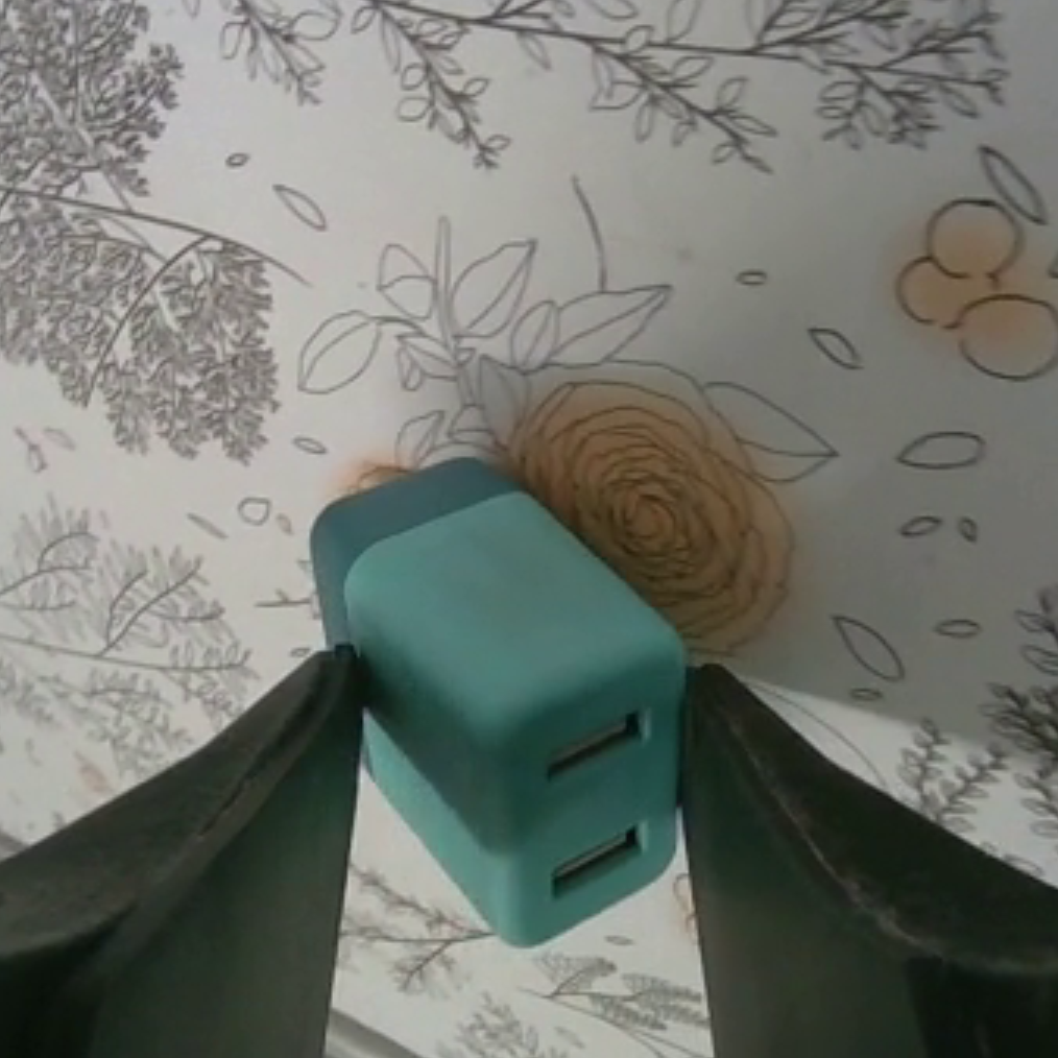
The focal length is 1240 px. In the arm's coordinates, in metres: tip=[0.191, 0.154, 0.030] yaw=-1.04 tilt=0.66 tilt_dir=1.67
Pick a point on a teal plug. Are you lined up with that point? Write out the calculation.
Teal plug: pixel (521, 680)
Where the gripper would land, going straight down: (517, 685)
Error right in the picture ≈ 0.010 m
Error up in the picture ≈ 0.016 m
Picture right, in the arm's axes = (cos(yaw), sin(yaw)) = (cos(-1.04), sin(-1.04)) = (0.506, -0.862)
Picture up, in the arm's axes = (-sin(yaw), cos(yaw)) = (0.862, 0.506)
Move = error right × picture right + error up × picture up = 0.010 × (0.506, -0.862) + 0.016 × (0.862, 0.506) = (0.019, -0.001) m
New position = tip + move = (0.191, 0.154) + (0.019, -0.001) = (0.210, 0.153) m
Distance to move = √(0.019² + (-0.001)²) = 0.019 m
Lined up (within 0.02 m)? 0.019 < 0.02, so yes
